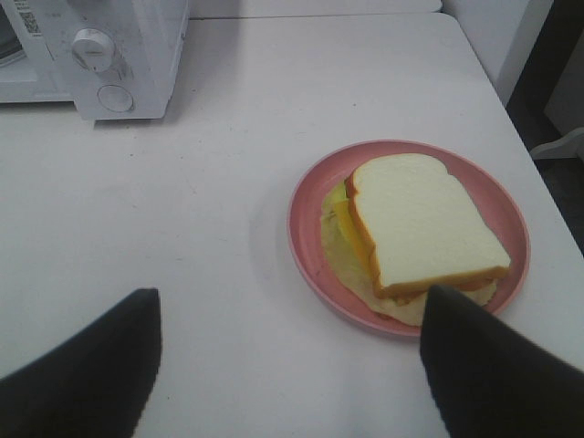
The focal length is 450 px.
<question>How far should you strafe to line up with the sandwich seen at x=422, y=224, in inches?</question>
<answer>right 4.3 inches</answer>
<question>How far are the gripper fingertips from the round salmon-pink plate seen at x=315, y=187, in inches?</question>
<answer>12.7 inches</answer>
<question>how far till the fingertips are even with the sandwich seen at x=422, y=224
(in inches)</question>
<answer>9.3 inches</answer>
